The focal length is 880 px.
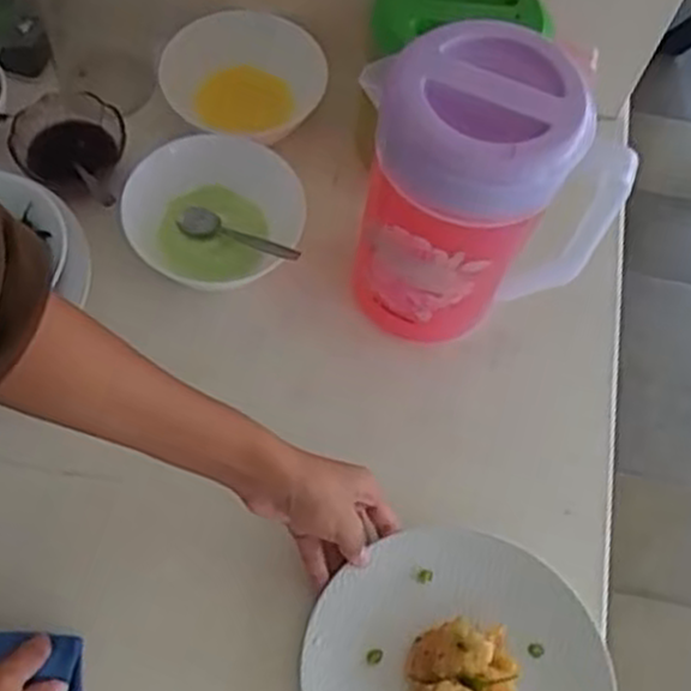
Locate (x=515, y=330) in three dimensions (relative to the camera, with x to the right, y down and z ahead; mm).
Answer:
(137, -11, 737)

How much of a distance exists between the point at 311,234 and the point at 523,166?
26.7 cm

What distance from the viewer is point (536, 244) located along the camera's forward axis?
63.8cm

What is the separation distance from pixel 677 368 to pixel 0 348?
5.079ft

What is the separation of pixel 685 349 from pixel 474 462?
46.77 inches

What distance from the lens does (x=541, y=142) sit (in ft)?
1.782

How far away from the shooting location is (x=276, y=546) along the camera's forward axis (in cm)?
61.6

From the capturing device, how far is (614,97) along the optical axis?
32.75 inches

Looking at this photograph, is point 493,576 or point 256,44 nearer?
point 493,576

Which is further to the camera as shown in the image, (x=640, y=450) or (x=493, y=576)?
(x=640, y=450)

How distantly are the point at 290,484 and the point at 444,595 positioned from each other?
0.156 metres

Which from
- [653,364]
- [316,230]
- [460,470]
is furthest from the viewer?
[653,364]

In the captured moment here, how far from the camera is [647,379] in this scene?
1.730m

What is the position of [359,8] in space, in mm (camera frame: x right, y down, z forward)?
(10, -291, 778)

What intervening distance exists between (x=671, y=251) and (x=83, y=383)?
1559mm

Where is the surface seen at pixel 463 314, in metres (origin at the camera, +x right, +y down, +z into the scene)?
(0.088, -0.023, 0.679)

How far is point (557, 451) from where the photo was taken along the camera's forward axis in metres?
0.688

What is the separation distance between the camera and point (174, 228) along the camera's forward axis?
75.0cm

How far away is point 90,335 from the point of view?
476mm

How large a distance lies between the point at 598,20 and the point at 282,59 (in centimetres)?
27.7

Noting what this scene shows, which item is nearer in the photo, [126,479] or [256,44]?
[126,479]

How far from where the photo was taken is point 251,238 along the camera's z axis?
28.44 inches

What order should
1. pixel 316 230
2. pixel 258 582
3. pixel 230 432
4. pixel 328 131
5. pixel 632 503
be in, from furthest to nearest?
1. pixel 632 503
2. pixel 328 131
3. pixel 316 230
4. pixel 258 582
5. pixel 230 432
